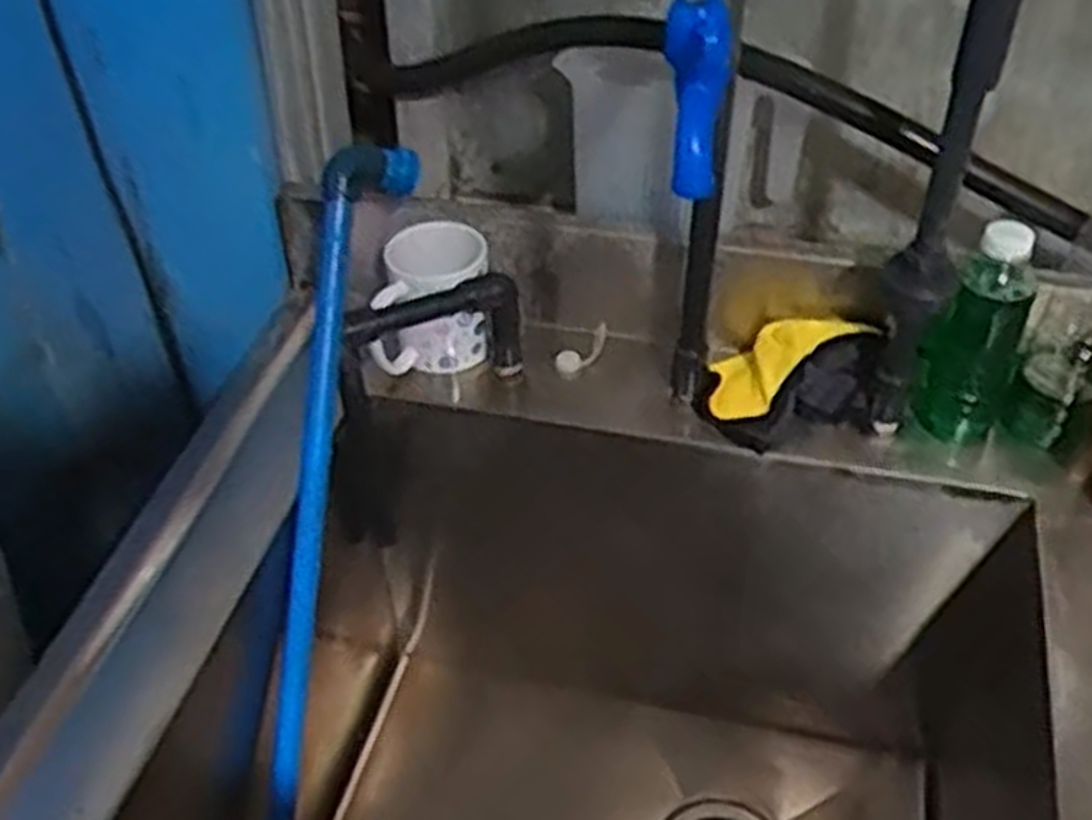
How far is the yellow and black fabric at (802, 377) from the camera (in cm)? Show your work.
Opposite edges: (694, 400), (873, 366)
Actual span ≈ 14.4 cm
Apparent span = sqrt((873 - 694)^2 + (400 - 366)^2) = 182 px
Focal length ≈ 1150 px
Distance from the camera = focal length * actual span / apparent span = 1150 * 14.4 / 182 = 91.0 cm
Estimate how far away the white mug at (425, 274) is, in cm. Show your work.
Opposite edges: (430, 220), (431, 374)
Actual span ≈ 12.7 cm
Apparent span = sqrt((431 - 430)^2 + (374 - 220)^2) = 154 px
Distance from the camera = focal length * actual span / apparent span = 1150 * 12.7 / 154 = 94.8 cm
